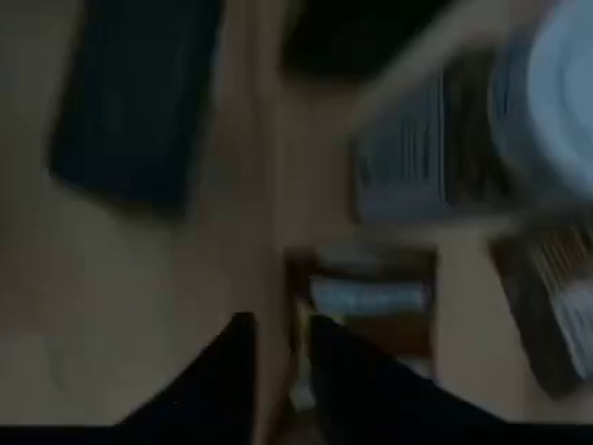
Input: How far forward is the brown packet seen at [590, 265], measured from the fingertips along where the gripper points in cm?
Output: Around 9.4 cm forward.
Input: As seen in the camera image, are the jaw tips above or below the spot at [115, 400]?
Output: The jaw tips appear above the spot at [115, 400] in the camera image.
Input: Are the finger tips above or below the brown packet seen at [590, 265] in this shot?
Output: The finger tips appear below the brown packet seen at [590, 265] in the shot.
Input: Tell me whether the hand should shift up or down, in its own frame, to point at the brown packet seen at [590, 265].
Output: You'd move down.
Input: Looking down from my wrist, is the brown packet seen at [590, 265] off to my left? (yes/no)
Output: no
